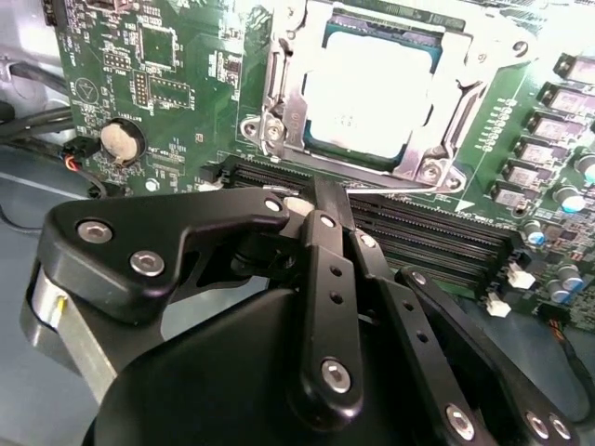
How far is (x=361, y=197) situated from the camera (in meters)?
0.18

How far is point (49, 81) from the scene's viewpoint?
198 mm

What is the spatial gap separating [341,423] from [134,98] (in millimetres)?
171

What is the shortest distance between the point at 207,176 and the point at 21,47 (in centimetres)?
12.7

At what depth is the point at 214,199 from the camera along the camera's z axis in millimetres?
104

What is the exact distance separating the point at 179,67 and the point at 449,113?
0.12 metres

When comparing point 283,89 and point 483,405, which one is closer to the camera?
point 483,405

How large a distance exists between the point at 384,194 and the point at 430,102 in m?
0.05

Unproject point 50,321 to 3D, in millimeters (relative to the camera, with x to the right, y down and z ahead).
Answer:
(-52, 21, 76)

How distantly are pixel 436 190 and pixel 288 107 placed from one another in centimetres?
7.5

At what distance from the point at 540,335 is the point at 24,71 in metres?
0.30

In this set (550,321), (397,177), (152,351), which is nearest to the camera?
(152,351)

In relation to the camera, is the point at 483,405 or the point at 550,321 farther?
the point at 550,321

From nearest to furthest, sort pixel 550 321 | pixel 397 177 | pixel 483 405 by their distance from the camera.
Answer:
pixel 483 405, pixel 397 177, pixel 550 321

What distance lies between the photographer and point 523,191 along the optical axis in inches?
6.03

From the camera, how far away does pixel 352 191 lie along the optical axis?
0.17 m

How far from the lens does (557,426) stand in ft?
0.27

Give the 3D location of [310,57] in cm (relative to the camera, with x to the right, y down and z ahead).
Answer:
(0.5, -6.2, 14.1)

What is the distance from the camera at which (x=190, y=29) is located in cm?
15.2

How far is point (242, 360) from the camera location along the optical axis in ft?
0.22

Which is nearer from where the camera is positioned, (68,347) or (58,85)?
(68,347)

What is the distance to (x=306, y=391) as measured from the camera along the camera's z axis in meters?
0.06

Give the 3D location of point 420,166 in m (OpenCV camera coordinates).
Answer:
(0.053, -0.023, 0.156)
